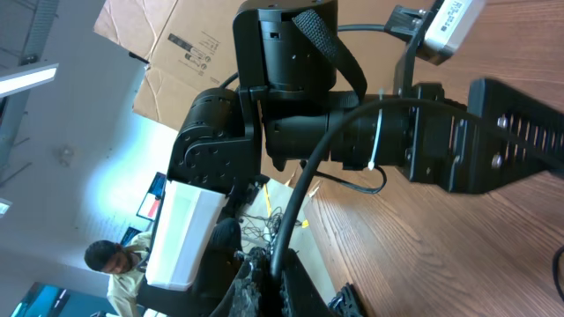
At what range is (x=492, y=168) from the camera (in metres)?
0.158

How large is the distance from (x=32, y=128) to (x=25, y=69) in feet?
3.438

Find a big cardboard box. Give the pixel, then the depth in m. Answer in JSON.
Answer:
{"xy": [167, 44], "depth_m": 0.829}

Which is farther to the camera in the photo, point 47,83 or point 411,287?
point 47,83

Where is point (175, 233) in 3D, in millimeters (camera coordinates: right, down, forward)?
(-104, 77, 286)

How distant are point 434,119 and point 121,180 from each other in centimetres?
512.0

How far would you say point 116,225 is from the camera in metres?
4.793

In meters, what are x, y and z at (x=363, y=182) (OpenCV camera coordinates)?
(0.245, 0.075, 0.834)

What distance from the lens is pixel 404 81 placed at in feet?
0.654

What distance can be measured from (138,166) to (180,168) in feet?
15.699

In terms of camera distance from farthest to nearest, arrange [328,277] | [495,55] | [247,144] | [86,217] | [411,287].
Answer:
[86,217]
[328,277]
[495,55]
[411,287]
[247,144]

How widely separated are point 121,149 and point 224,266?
15.181ft

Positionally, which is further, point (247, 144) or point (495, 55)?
point (495, 55)

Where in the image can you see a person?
(111, 263)

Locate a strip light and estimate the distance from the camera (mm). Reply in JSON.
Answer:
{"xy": [25, 79], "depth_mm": 3450}

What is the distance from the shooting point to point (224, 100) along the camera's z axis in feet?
0.783

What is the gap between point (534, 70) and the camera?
1.797 ft

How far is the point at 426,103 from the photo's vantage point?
170 millimetres

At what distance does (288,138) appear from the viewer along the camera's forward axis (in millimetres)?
223

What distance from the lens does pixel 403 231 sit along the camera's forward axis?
25.22 inches
